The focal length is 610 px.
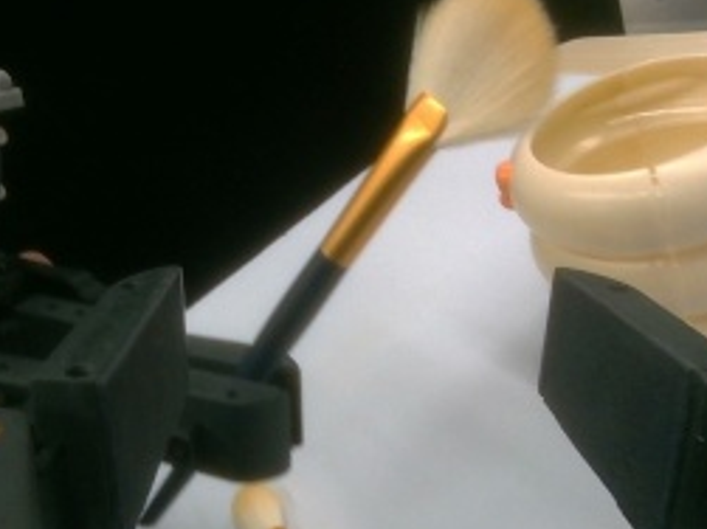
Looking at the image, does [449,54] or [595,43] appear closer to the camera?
[449,54]

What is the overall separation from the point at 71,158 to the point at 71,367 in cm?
104.6

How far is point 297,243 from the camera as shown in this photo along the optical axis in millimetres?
477

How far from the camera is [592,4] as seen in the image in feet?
4.328

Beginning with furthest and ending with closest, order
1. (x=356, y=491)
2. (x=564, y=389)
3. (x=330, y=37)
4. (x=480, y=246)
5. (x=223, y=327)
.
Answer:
(x=330, y=37) > (x=223, y=327) > (x=480, y=246) > (x=356, y=491) > (x=564, y=389)

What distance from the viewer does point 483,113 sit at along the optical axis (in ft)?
0.336

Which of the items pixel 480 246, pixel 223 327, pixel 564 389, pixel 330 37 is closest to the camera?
pixel 564 389

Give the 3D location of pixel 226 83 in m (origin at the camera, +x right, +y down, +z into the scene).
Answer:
(-0.225, -0.322, 1.073)

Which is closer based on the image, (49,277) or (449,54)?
(449,54)

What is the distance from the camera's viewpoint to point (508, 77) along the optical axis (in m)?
0.100

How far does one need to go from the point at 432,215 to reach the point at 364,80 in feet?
2.709

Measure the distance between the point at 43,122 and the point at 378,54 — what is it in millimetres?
617

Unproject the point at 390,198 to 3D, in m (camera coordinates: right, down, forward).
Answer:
(0.007, -0.012, 0.115)

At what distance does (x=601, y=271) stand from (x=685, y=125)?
82 mm

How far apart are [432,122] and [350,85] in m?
1.117

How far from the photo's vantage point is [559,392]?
99mm

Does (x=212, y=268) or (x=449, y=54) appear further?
(x=212, y=268)

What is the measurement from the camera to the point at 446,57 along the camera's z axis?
10.3cm

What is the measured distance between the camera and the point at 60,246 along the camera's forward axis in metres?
1.026

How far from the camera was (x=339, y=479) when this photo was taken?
0.286 meters

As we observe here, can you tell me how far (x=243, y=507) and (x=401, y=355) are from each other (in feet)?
0.367

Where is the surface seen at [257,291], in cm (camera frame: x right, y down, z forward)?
(-7.0, 2.0, 44.5)

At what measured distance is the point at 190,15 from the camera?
3.347 ft
